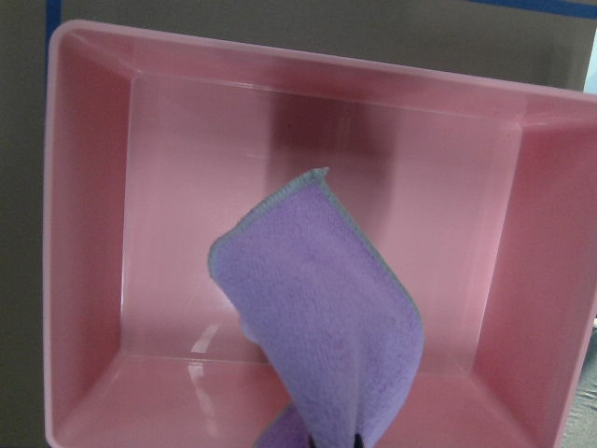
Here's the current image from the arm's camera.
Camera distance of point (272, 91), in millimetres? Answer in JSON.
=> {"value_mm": 317}
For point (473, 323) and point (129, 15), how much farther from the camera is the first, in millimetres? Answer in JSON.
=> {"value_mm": 68}
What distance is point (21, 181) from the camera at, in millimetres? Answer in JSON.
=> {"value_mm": 318}
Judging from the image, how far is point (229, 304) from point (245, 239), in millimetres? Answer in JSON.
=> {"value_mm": 156}
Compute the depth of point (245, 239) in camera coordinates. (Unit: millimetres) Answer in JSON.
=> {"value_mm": 208}
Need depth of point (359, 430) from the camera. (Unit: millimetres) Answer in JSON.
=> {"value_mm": 172}
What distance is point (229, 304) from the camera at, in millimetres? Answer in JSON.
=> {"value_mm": 350}
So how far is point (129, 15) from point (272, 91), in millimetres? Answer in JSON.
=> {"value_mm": 112}
